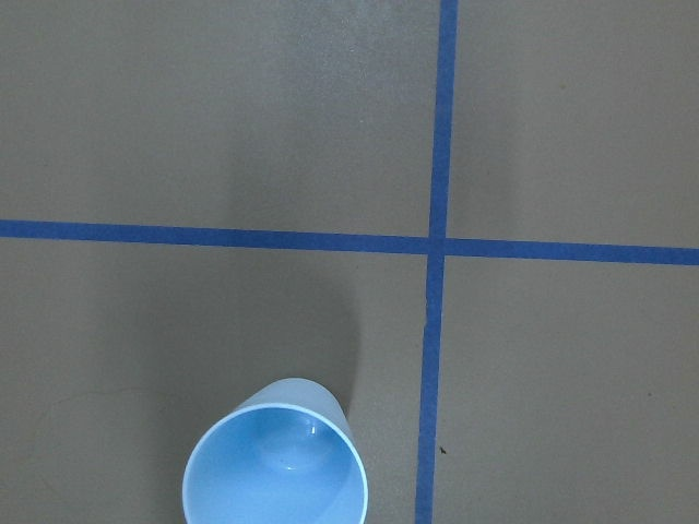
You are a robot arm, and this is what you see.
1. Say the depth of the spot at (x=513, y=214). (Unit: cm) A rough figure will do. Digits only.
29
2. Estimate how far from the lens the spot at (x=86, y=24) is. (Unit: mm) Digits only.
286
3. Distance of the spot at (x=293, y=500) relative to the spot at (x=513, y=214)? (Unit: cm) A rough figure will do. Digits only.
20
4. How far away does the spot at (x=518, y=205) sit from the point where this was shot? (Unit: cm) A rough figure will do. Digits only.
29
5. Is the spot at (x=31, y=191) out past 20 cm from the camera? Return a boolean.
true
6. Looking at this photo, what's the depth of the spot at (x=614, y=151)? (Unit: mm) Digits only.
290
